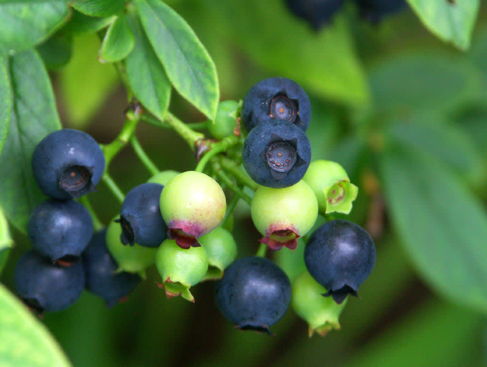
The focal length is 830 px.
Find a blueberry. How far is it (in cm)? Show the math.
Position in the image: (340, 257)
Endpoints: (339, 219), (341, 302)
Size in the image = sqrt((341 - 339)^2 + (302 - 219)^2) = 83 px
Real size: about 1.5 cm
Depth = focal length * real size / size in the image = 830 * 1.5 / 83 = 15.0 cm
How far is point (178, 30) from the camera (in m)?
0.157
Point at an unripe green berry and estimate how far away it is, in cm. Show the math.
Position in the image: (191, 206)
Endpoints: (182, 247), (200, 172)
Size in the image = sqrt((200 - 182)^2 + (247 - 172)^2) = 77 px
Real size: about 1.3 cm
Depth = focal length * real size / size in the image = 830 * 1.3 / 77 = 14.0 cm
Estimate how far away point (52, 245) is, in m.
0.151
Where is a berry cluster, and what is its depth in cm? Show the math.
Position in the image: (205, 221)
Endpoints: (29, 233), (348, 211)
Size in the image = sqrt((348 - 29)^2 + (233 - 211)^2) = 320 px
Real size: about 5.8 cm
Depth = focal length * real size / size in the image = 830 * 5.8 / 320 = 15.0 cm
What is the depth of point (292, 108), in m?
0.153
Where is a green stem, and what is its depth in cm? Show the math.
Position in the image: (121, 137)
Endpoints: (105, 165), (136, 114)
Size in the image = sqrt((136 - 105)^2 + (165 - 114)^2) = 60 px
Real size: about 1.2 cm
Depth = focal length * real size / size in the image = 830 * 1.2 / 60 = 16.6 cm
